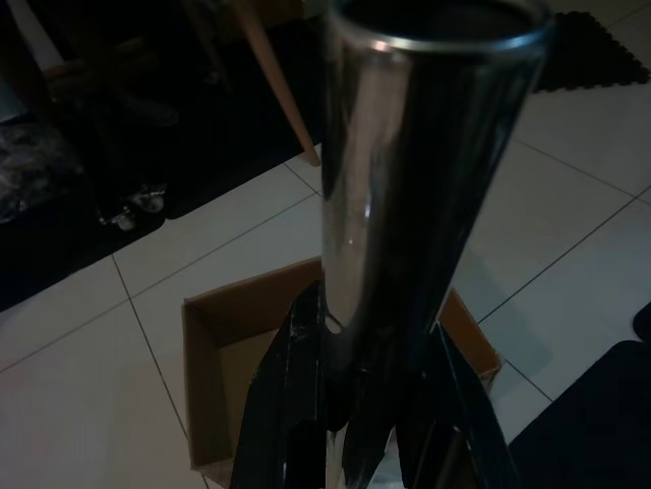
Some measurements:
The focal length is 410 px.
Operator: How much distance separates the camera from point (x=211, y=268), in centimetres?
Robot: I'd estimate 90.6 cm.
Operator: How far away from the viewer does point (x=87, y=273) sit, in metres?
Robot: Depth: 0.953 m.
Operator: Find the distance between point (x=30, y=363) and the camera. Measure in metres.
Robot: The camera is 0.814 m from point (x=30, y=363).
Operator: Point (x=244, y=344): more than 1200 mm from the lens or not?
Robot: No
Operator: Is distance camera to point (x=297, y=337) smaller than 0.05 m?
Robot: No
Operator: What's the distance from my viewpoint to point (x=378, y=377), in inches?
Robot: Estimated at 2.6 in.
